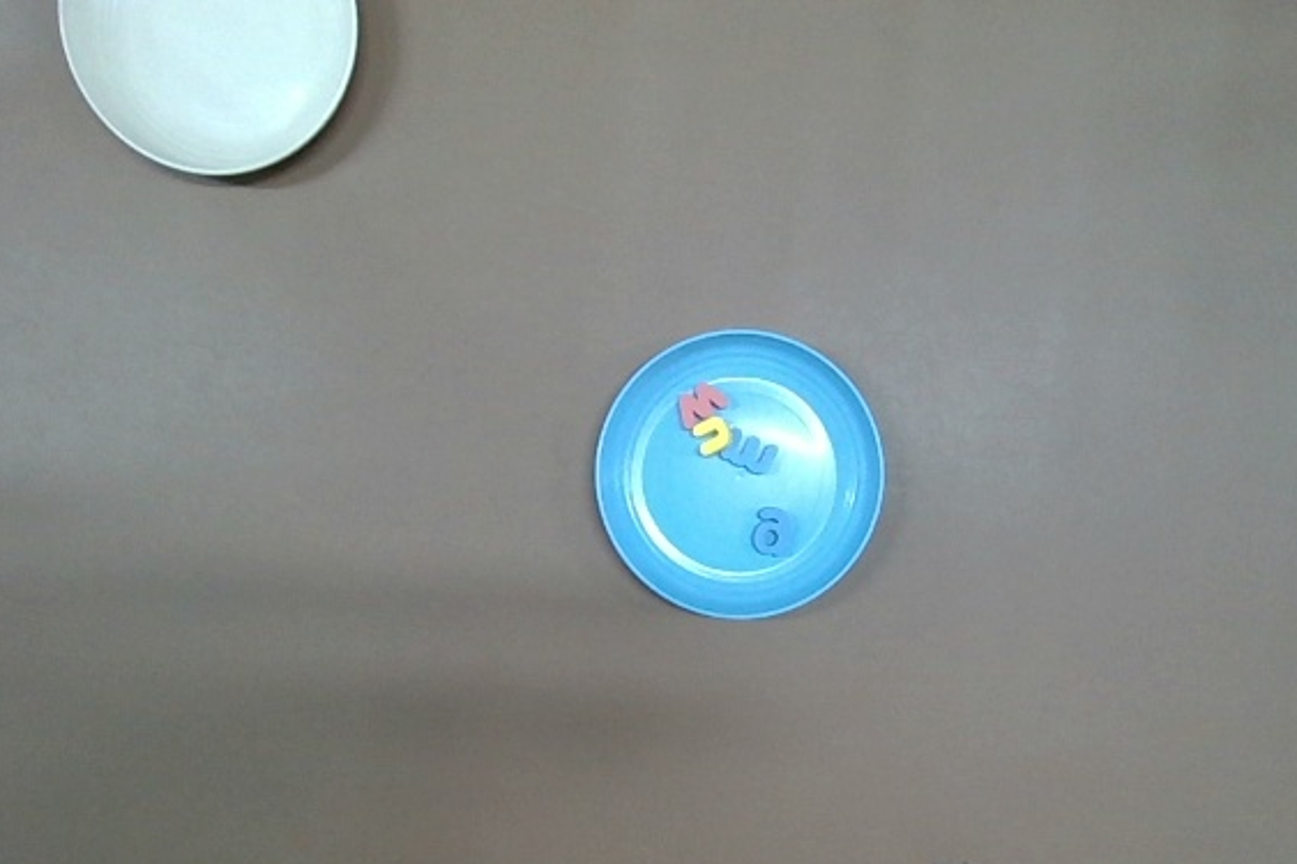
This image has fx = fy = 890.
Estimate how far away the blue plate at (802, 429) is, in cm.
61.4
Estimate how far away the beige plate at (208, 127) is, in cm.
58.7
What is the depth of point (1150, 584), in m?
0.64
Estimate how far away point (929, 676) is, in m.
0.65
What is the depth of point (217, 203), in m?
0.62
